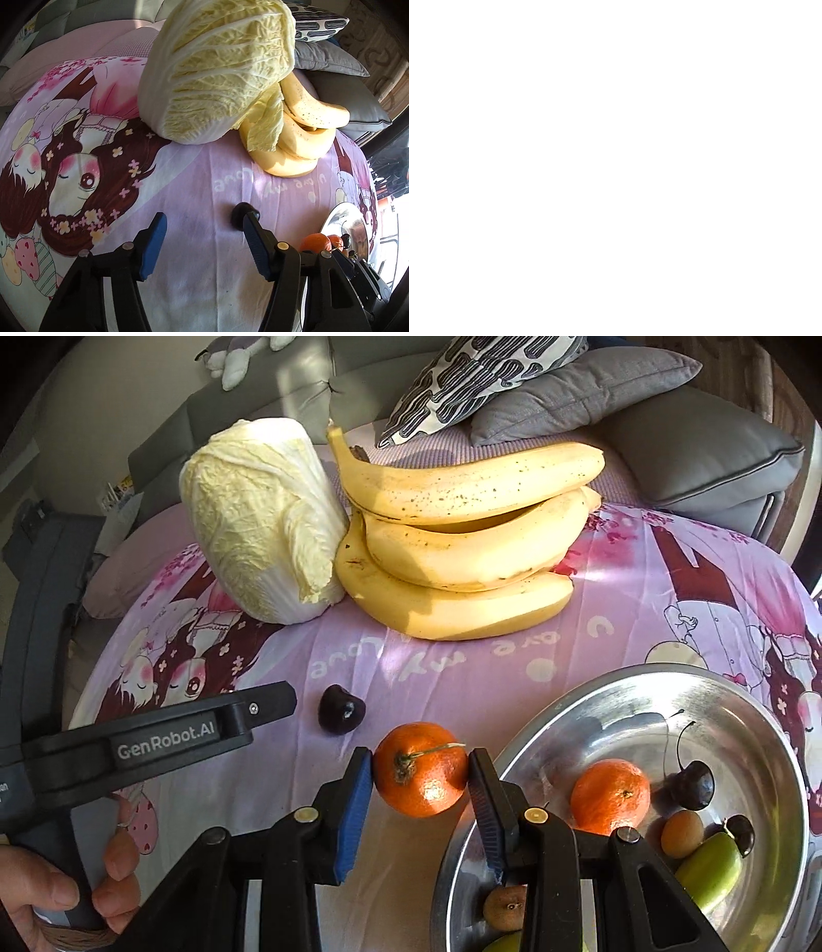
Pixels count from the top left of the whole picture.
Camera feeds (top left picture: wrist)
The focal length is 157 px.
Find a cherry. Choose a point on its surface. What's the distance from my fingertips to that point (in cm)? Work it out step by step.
Where the fingertips would meet: at (203, 216), depth ≈ 13.1 cm
Cherry: at (239, 214), depth ≈ 15.0 cm
Ahead = object depth − fingertip depth = 15.0 − 13.1 = 1.9 cm
Right of the fingertips ≈ 3.6 cm
Down from the fingertips ≈ 0.4 cm
Total distance = √(ahead² + right² + down²) = √(1.9² + 3.6² + 0.4²) = 4.1 cm
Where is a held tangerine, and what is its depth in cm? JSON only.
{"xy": [314, 241], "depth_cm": 11.2}
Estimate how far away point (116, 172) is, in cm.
15.2
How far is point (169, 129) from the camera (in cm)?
14.3
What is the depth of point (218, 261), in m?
0.143
